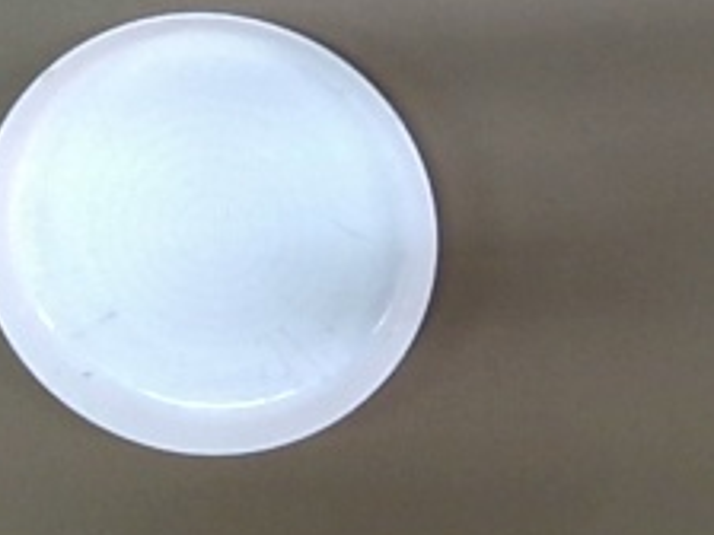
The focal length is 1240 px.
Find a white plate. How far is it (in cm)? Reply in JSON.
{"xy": [205, 218], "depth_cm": 50.9}
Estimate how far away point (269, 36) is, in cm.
48.4
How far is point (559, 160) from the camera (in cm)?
50.7
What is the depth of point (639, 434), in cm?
53.4
